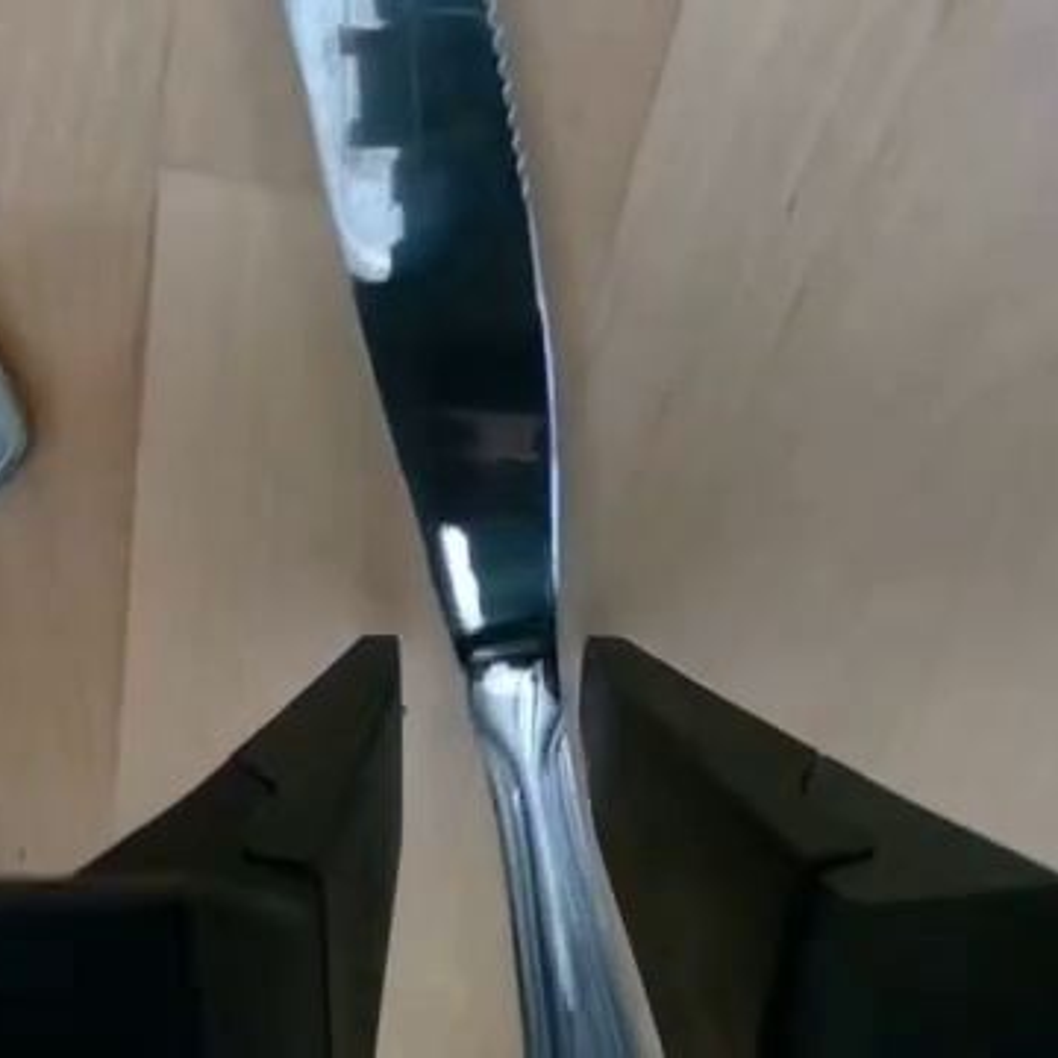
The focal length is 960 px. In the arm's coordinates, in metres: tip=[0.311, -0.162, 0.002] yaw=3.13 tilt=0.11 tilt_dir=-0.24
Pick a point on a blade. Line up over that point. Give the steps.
Blade: at (448, 327)
Spot straight below the gripper: (491, 671)
Gap right in the picture ≈ -0.006 m
Gap up in the picture ≈ 0.040 m
Picture right, in the arm's axes = (cos(yaw), sin(yaw)) = (cos(3.13), sin(3.13)) = (-1.000, 0.012)
Picture up, in the arm's axes = (-sin(yaw), cos(yaw)) = (-0.012, -1.000)
Move = gap right × picture right + gap up × picture up = -0.006 × (-1.000, 0.012) + 0.040 × (-0.012, -1.000) = (0.006, -0.040) m
New position = tip + move = (0.311, -0.162) + (0.006, -0.040) = (0.317, -0.202) m
Distance to move = √(0.006² + (-0.040)²) = 0.040 m
Lined up already (within 0.02 m)? 0.040 ≥ 0.02, so no
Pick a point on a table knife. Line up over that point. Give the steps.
Table knife: at (462, 386)
Spot straight below the gripper: (491, 671)
Gap right in the picture ≈ -0.004 m
Gap up in the picture ≈ 0.034 m
Picture right, in the arm's axes = (cos(yaw), sin(yaw)) = (cos(3.13), sin(3.13)) = (-1.000, 0.012)
Picture up, in the arm's axes = (-sin(yaw), cos(yaw)) = (-0.012, -1.000)
Move = gap right × picture right + gap up × picture up = -0.004 × (-1.000, 0.012) + 0.034 × (-0.012, -1.000) = (0.004, -0.034) m
New position = tip + move = (0.311, -0.162) + (0.004, -0.034) = (0.315, -0.196) m
Distance to move = √(0.004² + (-0.034)²) = 0.034 m
Lined up already (within 0.02 m)? 0.034 ≥ 0.02, so no
